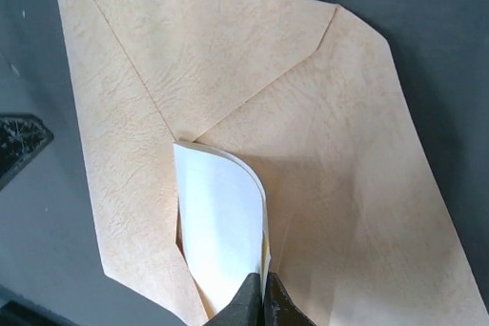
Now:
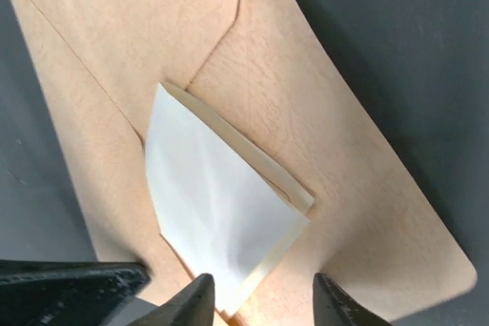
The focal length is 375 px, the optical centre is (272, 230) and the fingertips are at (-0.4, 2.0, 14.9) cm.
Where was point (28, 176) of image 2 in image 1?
[20, 63]
